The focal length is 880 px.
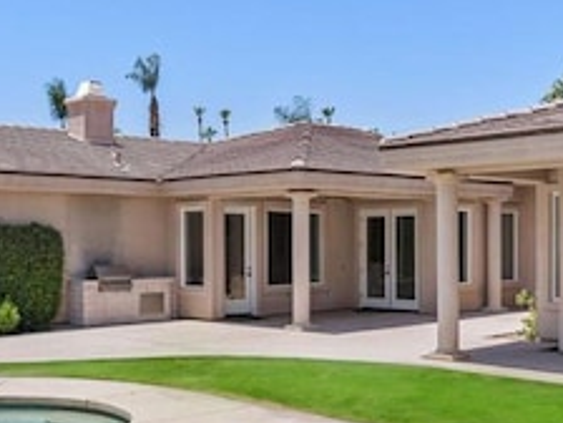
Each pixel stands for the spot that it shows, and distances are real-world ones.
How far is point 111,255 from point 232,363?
892 cm

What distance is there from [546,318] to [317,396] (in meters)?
6.85

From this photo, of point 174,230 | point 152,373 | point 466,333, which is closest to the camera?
point 152,373

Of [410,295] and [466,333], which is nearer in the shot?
[466,333]

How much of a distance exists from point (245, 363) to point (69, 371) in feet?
10.1

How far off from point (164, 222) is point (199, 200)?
1456 millimetres

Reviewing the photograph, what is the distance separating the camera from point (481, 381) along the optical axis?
13552 mm

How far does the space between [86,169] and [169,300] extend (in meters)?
4.14

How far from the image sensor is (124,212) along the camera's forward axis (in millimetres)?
24102

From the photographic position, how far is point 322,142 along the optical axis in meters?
24.7

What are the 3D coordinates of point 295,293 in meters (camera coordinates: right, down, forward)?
(0.35, 2.00, 21.36)

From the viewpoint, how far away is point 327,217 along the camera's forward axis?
25465 millimetres

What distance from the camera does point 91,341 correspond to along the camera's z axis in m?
19.7

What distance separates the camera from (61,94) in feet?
204

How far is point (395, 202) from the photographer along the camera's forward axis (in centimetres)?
2520

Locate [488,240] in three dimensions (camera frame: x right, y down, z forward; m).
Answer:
(6.16, 0.87, 25.88)

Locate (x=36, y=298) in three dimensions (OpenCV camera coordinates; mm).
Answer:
(-6043, 2162, 21888)

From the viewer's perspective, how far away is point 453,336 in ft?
52.3

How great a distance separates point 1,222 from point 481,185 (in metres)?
13.1

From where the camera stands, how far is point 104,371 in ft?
50.1

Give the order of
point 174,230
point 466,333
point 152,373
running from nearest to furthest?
point 152,373 < point 466,333 < point 174,230

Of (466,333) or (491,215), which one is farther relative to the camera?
(491,215)
